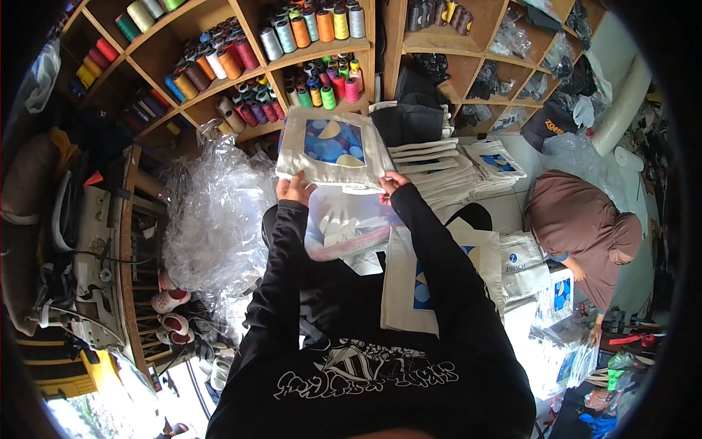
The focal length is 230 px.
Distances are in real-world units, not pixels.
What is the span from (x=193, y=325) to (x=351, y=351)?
3.207ft

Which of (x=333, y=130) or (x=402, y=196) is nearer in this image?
(x=402, y=196)

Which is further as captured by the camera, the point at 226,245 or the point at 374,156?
the point at 226,245

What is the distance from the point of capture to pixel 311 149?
51.0 centimetres

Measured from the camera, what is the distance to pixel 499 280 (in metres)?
0.407

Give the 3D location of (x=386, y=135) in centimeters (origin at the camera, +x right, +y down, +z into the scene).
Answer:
(18.8, -33.3, 81.5)

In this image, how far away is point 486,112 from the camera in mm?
985

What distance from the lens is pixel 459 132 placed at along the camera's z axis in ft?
3.637

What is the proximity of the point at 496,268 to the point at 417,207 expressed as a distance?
0.252 metres

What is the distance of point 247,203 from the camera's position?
0.754 m

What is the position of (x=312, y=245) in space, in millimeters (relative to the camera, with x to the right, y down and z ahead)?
(-65, 61, 559)

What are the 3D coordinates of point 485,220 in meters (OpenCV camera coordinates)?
(0.400, -0.002, 0.513)

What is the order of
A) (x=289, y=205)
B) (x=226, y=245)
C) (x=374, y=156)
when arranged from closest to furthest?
(x=289, y=205) → (x=374, y=156) → (x=226, y=245)

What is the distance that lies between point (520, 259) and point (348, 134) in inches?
30.32

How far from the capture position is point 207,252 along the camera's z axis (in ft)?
2.418

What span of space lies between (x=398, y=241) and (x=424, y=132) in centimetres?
50.0

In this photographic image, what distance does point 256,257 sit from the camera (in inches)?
26.19

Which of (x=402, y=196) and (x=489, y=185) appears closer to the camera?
(x=402, y=196)

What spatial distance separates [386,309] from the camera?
41.6 cm

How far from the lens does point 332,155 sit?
501mm

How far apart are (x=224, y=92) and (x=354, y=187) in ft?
2.618

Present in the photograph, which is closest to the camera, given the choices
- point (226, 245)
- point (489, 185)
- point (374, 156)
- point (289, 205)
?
point (289, 205)

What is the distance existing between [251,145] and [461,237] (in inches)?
43.34
